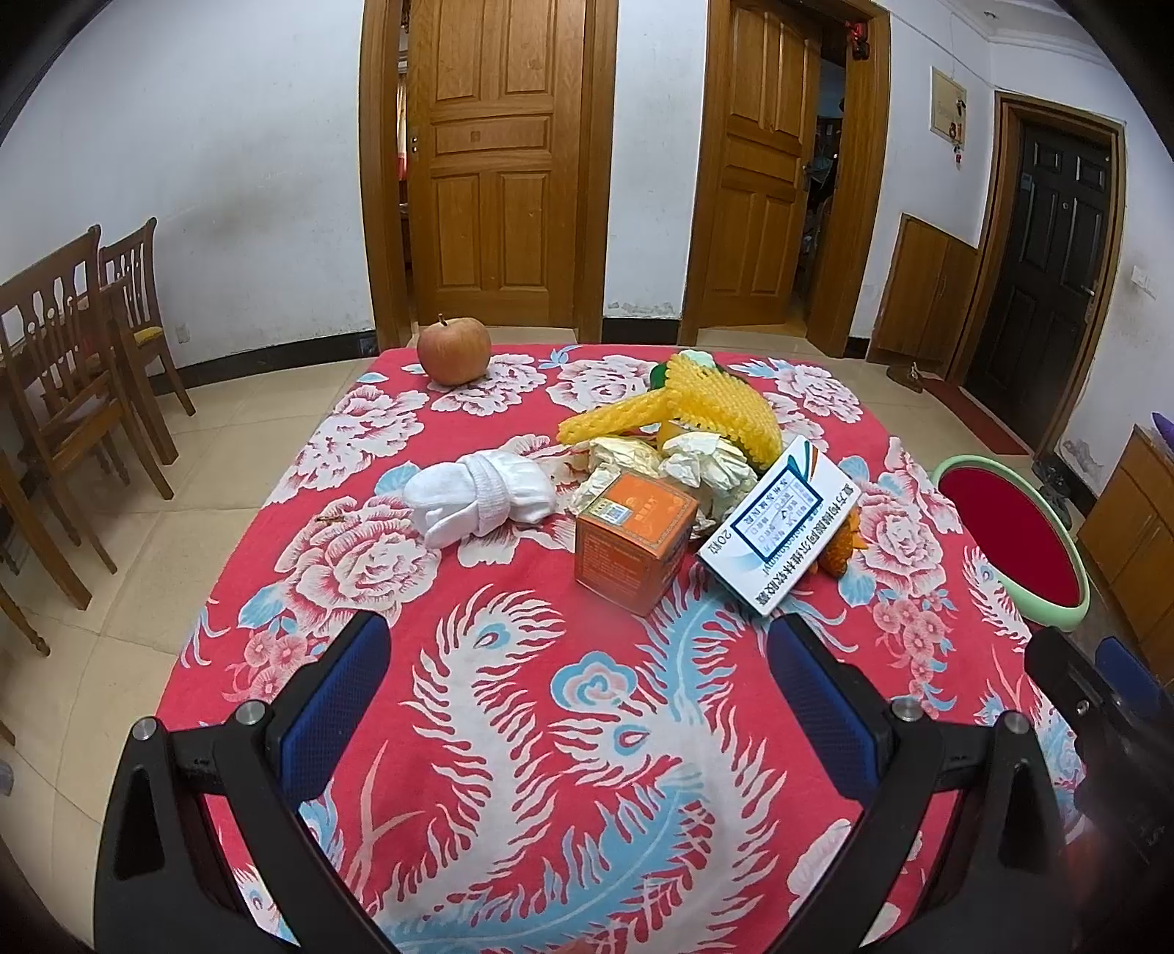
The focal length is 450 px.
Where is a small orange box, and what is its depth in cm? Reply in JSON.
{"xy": [635, 540], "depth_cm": 19.6}
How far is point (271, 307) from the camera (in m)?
1.557
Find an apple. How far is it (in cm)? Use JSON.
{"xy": [454, 351], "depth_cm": 38.0}
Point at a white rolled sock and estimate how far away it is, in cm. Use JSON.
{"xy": [481, 496], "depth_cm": 24.3}
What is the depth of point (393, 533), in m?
0.260
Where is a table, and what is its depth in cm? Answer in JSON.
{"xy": [514, 771], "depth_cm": 15.6}
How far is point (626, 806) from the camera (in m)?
0.146
